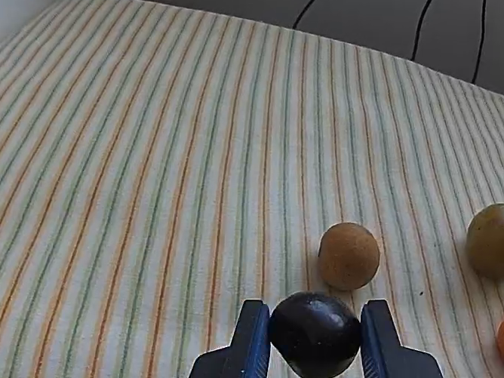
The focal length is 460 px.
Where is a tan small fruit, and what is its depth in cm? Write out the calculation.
Location: (347, 259)
Opposite edges: (349, 222), (349, 290)
Apparent size = 290 - 222 = 68 px
Actual size ~ 2.7 cm
Depth = focal length * actual size / apparent size = 460 * 2.7 / 68 = 18.3 cm
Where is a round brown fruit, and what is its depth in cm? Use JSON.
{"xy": [498, 232], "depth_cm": 19.8}
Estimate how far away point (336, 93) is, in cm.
27.7
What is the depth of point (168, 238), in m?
0.175
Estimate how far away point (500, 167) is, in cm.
27.6
